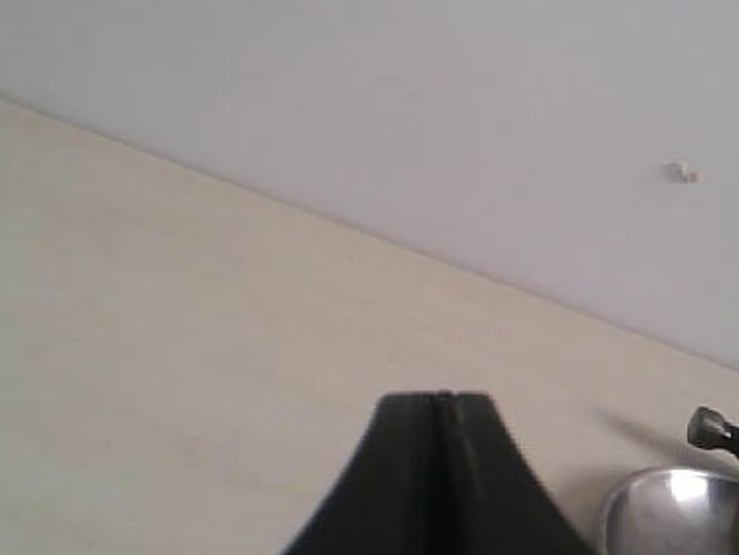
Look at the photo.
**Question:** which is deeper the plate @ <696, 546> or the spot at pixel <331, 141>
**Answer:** spot at pixel <331, 141>

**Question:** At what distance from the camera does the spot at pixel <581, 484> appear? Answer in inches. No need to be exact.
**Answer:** 21

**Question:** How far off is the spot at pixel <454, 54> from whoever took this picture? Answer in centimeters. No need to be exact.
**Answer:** 63

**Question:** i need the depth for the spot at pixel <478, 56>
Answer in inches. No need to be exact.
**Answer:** 25

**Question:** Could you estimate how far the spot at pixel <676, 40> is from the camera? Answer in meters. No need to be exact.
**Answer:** 0.60

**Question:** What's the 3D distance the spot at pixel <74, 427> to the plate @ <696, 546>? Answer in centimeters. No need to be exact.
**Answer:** 31

